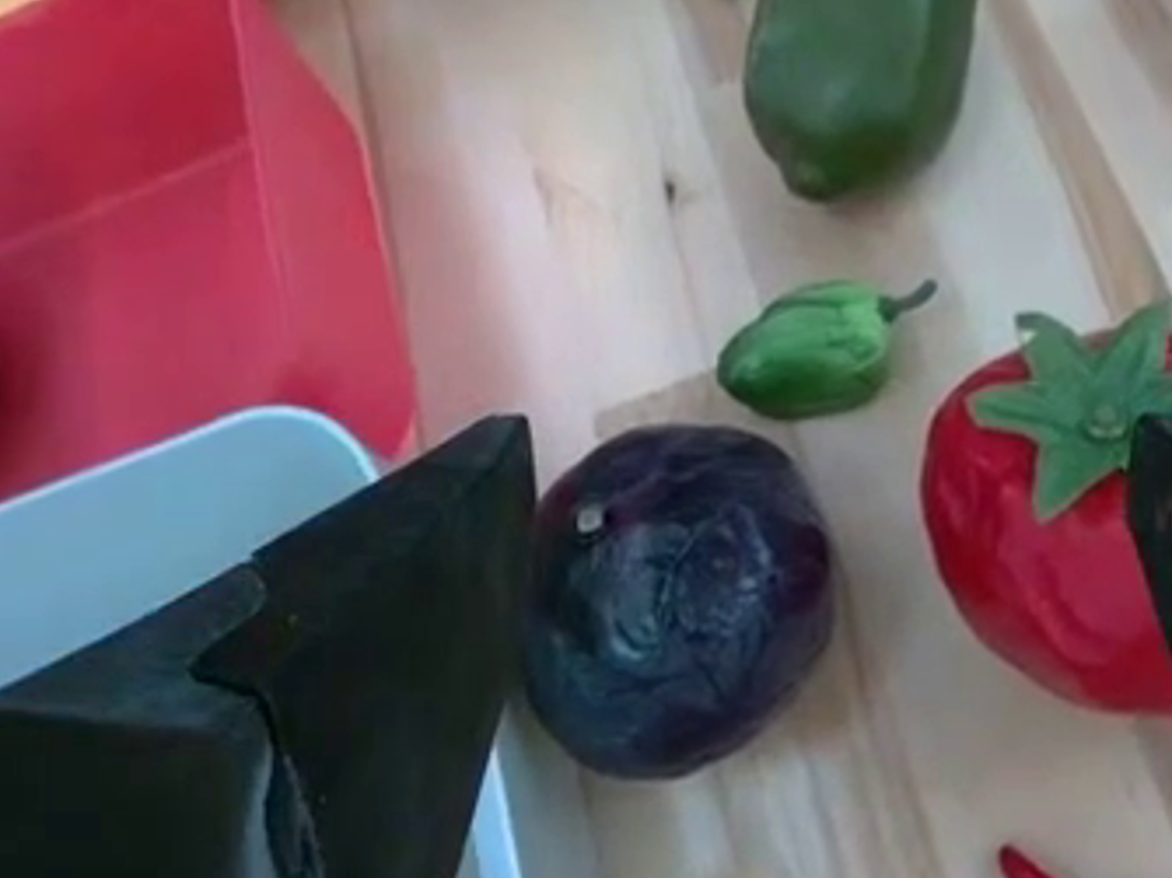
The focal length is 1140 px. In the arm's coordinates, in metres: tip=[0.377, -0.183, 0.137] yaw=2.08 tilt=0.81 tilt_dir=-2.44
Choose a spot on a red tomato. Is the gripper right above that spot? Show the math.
Red tomato: at (1047, 578)
Going straight down, the gripper lands at: (918, 655)
Offset right in the picture: about 0.024 m
Offset up in the picture: about 0.004 m
Picture right, in the arm's axes = (cos(yaw), sin(yaw)) = (cos(2.08), sin(2.08)) = (-0.487, 0.873)
Picture up, in the arm's axes = (-sin(yaw), cos(yaw)) = (-0.873, -0.487)
Move = offset right * picture right + offset up * picture up = 0.024 * (-0.487, 0.873) + 0.004 * (-0.873, -0.487) = (-0.015, 0.019) m
Target = tip + move = (0.377, -0.183) + (-0.015, 0.019) = (0.362, -0.164) m
Length of the move = sqrt((-0.015)^2 + 0.019^2) = 0.024 m
Lined up (within 0.02 m)? 0.024 >= 0.02, so no
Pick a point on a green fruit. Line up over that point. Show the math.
Green fruit: at (862, 36)
Going straight down, the gripper lands at: (918, 655)
Offset right in the picture: about 0.000 m
Offset up in the picture: about 0.120 m
Picture right, in the arm's axes = (cos(yaw), sin(yaw)) = (cos(2.08), sin(2.08)) = (-0.487, 0.873)
Picture up, in the arm's axes = (-sin(yaw), cos(yaw)) = (-0.873, -0.487)
Move = offset right * picture right + offset up * picture up = 0.000 * (-0.487, 0.873) + 0.120 * (-0.873, -0.487) = (-0.105, -0.058) m
Target = tip + move = (0.377, -0.183) + (-0.105, -0.058) = (0.272, -0.241) m
Length of the move = sqrt((-0.105)^2 + (-0.058)^2) = 0.120 m
Lined up already (within 0.02 m)? 0.120 >= 0.02, so no
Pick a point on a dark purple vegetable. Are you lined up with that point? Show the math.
Dark purple vegetable: at (683, 557)
Going straight down, the gripper lands at: (918, 655)
Offset right in the picture: about -0.035 m
Offset up in the picture: about 0.011 m
Picture right, in the arm's axes = (cos(yaw), sin(yaw)) = (cos(2.08), sin(2.08)) = (-0.487, 0.873)
Picture up, in the arm's axes = (-sin(yaw), cos(yaw)) = (-0.873, -0.487)
Move = offset right * picture right + offset up * picture up = -0.035 * (-0.487, 0.873) + 0.011 * (-0.873, -0.487) = (0.007, -0.036) m
Target = tip + move = (0.377, -0.183) + (0.007, -0.036) = (0.384, -0.219) m
Length of the move = sqrt(0.007^2 + (-0.036)^2) = 0.037 m
Lined up (within 0.02 m)? 0.037 >= 0.02, so no
